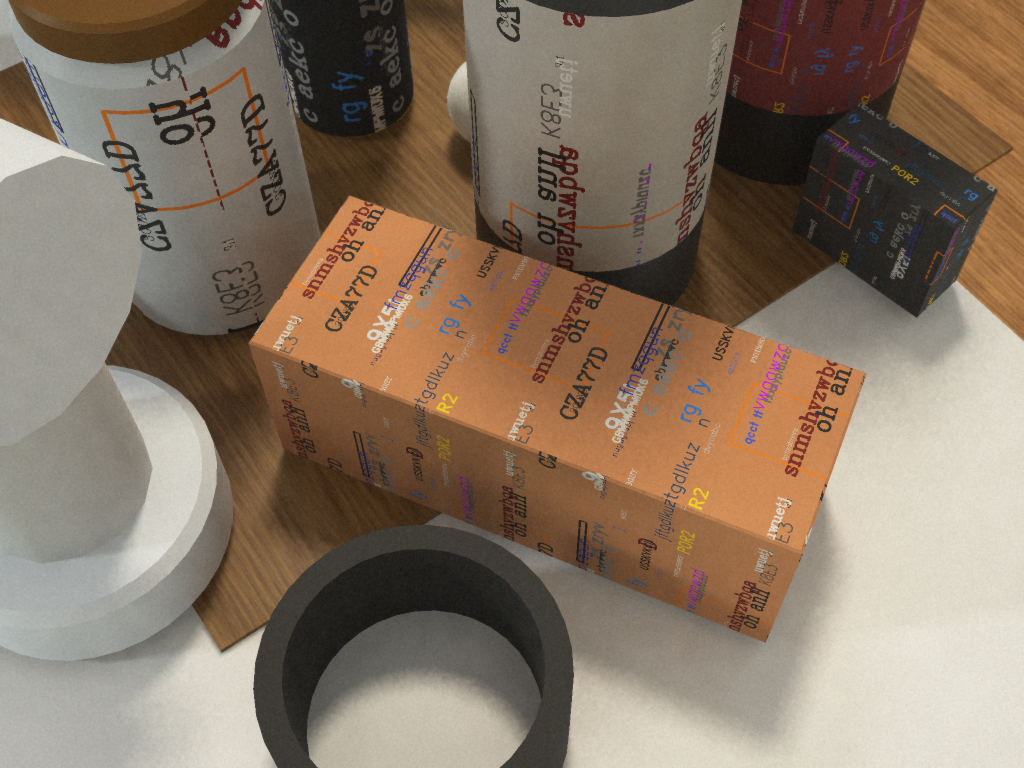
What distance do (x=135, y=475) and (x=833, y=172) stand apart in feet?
0.890

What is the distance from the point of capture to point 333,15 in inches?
18.82

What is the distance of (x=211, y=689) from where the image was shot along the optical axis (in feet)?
1.343

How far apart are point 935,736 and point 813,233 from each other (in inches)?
7.84

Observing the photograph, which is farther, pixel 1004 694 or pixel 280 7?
pixel 280 7

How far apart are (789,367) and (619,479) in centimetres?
6.7

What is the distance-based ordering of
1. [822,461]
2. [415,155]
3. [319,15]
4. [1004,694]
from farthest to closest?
[415,155]
[319,15]
[1004,694]
[822,461]

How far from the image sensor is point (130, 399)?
42.7 centimetres

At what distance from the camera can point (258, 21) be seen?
388mm

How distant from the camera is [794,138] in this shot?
0.499m

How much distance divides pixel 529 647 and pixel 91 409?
15.2 centimetres

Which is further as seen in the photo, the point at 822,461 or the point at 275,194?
the point at 275,194

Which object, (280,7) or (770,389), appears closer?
(770,389)

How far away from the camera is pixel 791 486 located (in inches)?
14.46

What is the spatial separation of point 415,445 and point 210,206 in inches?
4.18

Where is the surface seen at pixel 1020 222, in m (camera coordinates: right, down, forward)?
(0.684, -0.217, 1.691)

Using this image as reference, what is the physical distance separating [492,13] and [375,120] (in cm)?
16.7

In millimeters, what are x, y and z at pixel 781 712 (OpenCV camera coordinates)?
(86, 105, 403)

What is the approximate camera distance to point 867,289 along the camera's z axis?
0.495m

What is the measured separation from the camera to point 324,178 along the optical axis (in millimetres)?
527

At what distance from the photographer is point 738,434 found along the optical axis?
0.377 m

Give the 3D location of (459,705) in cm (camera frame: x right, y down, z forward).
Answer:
(-1.7, 10.4, 40.6)

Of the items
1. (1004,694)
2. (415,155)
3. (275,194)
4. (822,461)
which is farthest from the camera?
(415,155)
